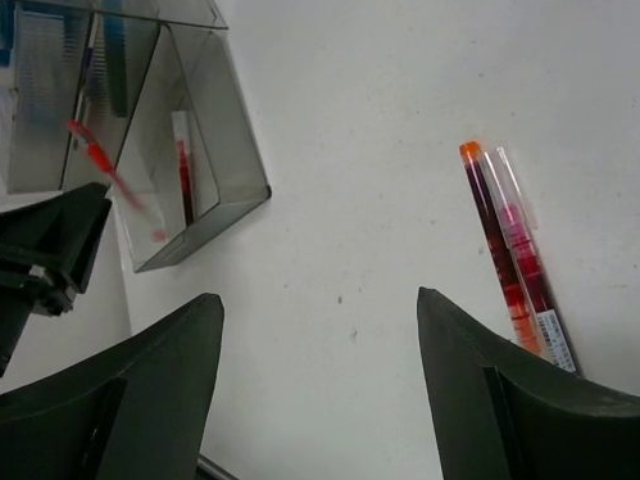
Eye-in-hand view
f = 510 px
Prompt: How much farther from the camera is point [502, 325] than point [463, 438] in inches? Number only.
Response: 7

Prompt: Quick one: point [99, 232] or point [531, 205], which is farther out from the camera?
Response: point [99, 232]

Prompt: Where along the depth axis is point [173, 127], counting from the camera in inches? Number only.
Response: 21

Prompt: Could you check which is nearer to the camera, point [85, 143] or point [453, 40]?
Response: point [453, 40]

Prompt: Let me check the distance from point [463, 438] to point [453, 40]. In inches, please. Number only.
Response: 9

